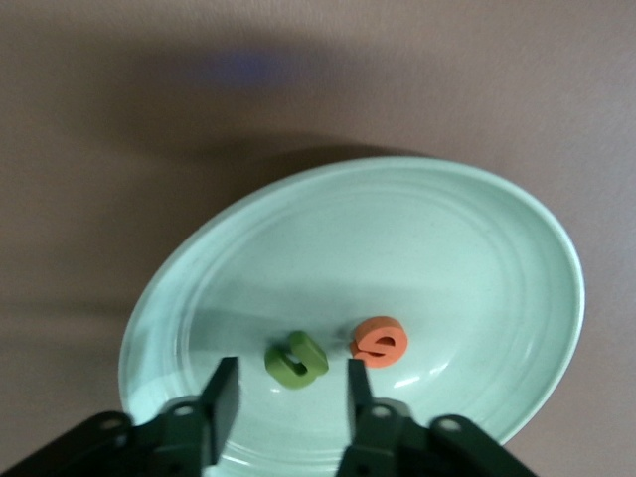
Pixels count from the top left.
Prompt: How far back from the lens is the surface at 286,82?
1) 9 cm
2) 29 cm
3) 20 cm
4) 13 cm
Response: 4

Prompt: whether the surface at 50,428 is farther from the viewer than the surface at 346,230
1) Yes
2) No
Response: 1

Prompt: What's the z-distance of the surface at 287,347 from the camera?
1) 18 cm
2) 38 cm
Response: 1

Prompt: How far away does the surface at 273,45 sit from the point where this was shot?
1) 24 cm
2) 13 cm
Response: 2

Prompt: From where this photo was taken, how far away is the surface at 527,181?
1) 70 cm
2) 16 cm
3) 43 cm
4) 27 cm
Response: 2

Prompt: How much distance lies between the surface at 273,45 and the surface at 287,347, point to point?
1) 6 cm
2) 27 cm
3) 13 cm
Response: 3

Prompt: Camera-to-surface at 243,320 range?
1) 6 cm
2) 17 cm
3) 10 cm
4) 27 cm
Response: 2

